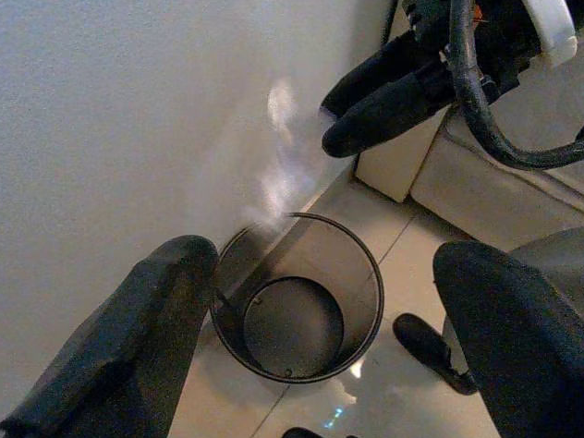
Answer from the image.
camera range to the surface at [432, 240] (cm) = 87.3
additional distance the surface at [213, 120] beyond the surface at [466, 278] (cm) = 30.8
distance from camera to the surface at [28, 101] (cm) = 23.2
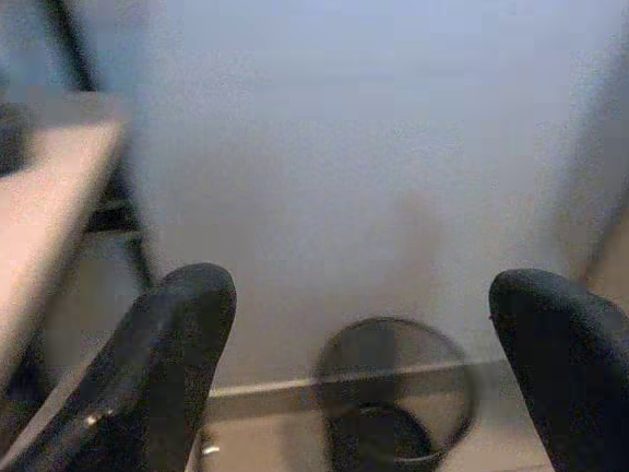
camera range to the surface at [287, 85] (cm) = 52.9
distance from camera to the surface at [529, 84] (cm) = 57.2
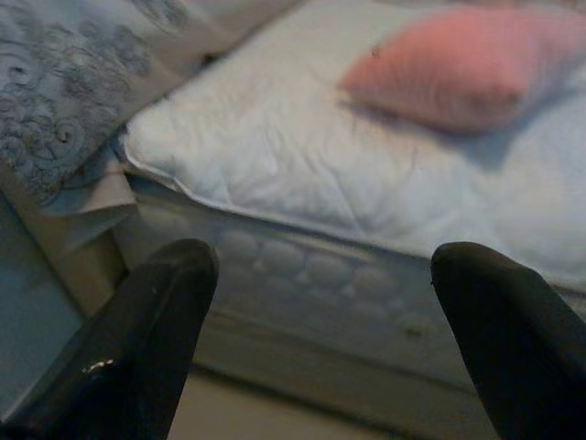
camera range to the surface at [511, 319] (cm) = 6.9
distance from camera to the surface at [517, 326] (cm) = 6.8
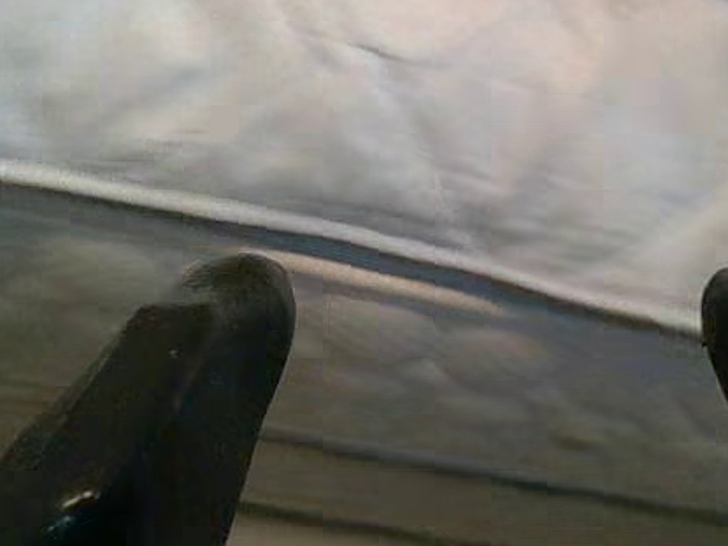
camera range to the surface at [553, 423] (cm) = 42.5
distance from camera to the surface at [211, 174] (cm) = 30.5
